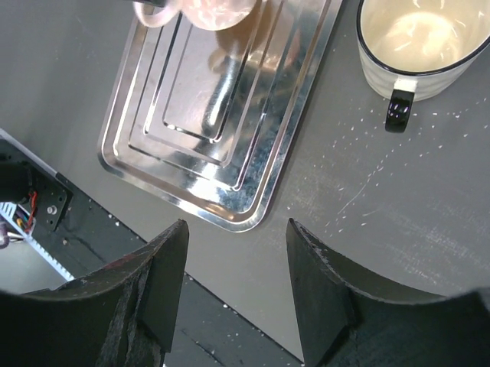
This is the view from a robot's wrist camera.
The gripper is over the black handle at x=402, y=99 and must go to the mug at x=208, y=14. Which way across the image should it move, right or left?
Left.
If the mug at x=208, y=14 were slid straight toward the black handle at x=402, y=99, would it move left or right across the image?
Right.
